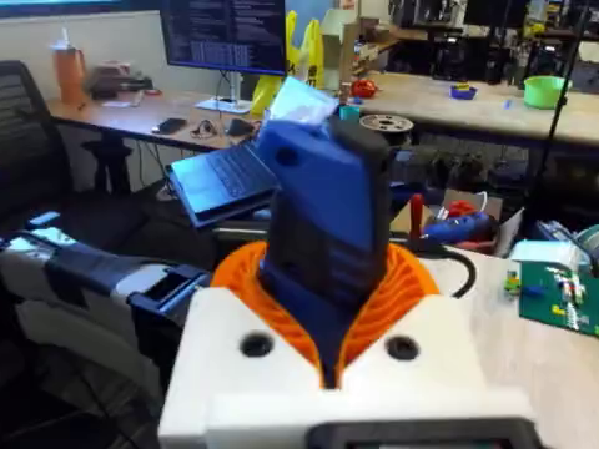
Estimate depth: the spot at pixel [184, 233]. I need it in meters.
Depth: 2.659 m.
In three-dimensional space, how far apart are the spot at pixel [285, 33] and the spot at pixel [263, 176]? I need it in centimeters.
I get 91.6 cm.
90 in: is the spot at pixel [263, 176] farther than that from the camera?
No.
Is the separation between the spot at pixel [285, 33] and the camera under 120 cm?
No.
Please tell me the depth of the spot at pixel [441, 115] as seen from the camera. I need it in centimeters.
Estimated at 206.4 cm.
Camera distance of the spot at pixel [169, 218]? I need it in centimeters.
Maybe 281.5 cm.
